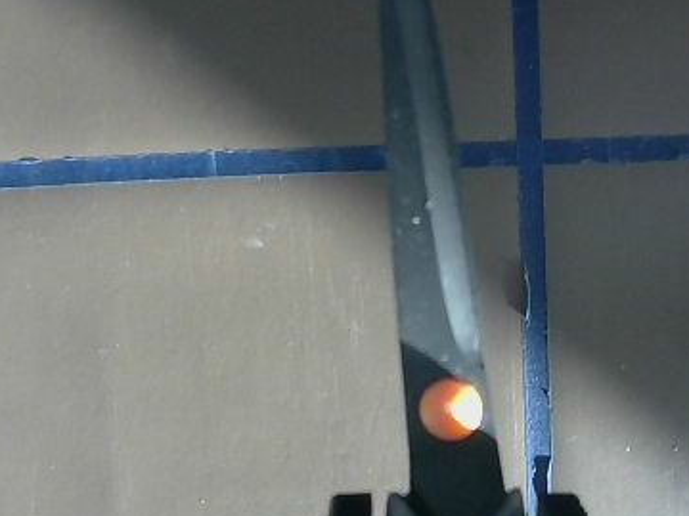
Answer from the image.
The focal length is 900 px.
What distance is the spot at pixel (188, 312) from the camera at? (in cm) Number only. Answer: 34.5
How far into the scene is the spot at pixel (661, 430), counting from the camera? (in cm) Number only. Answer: 33.7
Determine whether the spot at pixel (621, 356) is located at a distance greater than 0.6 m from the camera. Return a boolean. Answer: False
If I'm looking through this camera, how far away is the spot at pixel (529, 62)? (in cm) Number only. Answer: 34.1
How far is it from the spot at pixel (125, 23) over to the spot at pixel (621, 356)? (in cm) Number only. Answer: 22.6
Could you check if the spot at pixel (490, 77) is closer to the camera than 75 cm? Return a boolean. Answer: True
